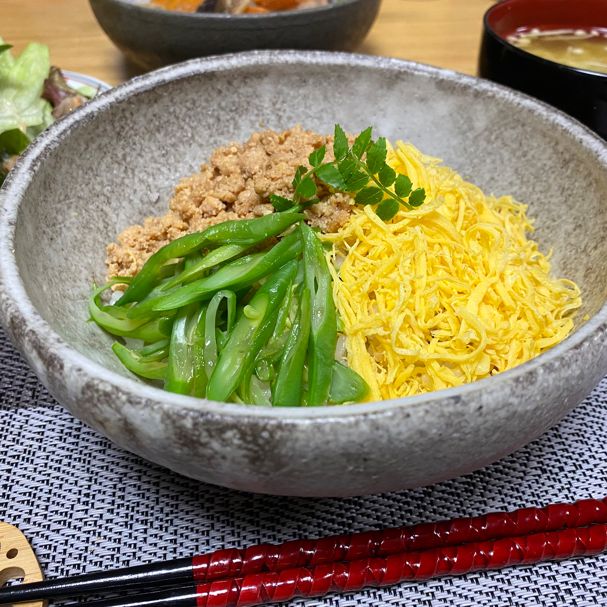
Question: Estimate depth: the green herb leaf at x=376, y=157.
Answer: Looks like 9.8 inches.

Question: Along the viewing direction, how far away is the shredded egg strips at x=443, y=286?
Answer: It's about 9.4 inches away.

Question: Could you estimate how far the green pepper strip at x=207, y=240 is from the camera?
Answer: Around 9.7 inches.

